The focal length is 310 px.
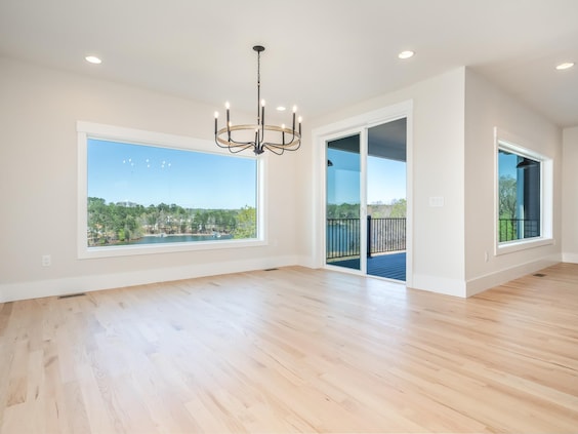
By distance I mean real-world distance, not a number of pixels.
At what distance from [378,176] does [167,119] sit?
348 centimetres

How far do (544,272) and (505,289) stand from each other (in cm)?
203

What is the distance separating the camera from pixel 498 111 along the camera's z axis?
14.9ft

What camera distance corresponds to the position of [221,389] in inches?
68.7

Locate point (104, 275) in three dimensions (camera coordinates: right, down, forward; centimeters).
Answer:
(-246, 78, 407)

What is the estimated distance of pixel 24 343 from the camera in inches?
92.1

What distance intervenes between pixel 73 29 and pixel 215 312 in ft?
10.1

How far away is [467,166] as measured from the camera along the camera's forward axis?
154 inches

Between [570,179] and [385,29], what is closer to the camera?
[385,29]

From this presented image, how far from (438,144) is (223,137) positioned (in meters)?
3.29

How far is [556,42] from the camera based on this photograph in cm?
331

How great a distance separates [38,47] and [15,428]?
362cm

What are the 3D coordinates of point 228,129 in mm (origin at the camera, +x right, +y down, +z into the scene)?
(-633, -898, 3203)

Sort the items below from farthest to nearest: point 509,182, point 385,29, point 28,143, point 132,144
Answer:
point 509,182 → point 132,144 → point 28,143 → point 385,29

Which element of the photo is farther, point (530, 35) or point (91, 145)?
point (91, 145)

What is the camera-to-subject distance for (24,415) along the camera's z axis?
1.48m

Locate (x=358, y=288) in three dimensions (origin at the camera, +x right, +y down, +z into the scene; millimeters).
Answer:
(925, 965, 4245)

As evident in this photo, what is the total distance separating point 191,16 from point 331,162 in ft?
11.7

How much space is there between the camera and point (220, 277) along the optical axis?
4888 millimetres

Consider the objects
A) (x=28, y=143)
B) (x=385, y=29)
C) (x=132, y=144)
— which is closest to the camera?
(x=385, y=29)

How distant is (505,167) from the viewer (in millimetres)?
5553

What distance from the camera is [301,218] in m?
6.13

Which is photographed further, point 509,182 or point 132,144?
point 509,182
